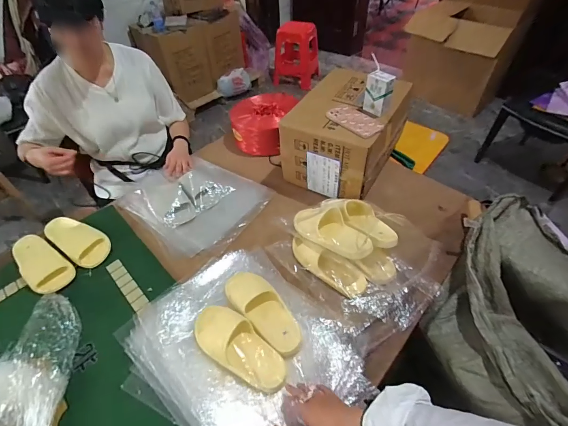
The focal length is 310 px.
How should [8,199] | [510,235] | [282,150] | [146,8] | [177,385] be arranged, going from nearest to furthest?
1. [177,385]
2. [510,235]
3. [282,150]
4. [8,199]
5. [146,8]

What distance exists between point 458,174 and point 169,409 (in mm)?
1884

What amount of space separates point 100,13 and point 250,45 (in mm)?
1534

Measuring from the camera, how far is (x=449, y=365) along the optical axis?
2.296 feet

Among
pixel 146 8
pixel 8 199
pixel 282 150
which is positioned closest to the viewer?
pixel 282 150

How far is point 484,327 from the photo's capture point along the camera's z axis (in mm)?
674

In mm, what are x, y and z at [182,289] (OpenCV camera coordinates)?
(-257, 194, 782)

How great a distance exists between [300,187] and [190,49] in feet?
5.020

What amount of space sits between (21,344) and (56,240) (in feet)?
0.927

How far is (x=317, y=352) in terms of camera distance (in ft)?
2.179

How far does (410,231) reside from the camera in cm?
72.8

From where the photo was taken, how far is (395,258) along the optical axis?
0.776 metres

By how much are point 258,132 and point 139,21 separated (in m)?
1.461

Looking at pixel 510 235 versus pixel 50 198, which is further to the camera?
pixel 50 198

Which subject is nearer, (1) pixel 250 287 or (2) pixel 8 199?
(1) pixel 250 287

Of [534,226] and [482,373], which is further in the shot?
[534,226]

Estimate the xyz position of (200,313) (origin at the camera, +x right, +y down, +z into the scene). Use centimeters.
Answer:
(-19.6, 23.6, 72.6)

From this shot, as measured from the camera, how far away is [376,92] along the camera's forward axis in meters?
0.815

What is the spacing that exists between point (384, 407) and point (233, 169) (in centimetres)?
91.2

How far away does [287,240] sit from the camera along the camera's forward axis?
86.2 centimetres

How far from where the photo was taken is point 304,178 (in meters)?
0.972

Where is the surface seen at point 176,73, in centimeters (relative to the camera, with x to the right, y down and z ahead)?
(-70.5, -91.7, 202.3)

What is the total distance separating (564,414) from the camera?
546 millimetres
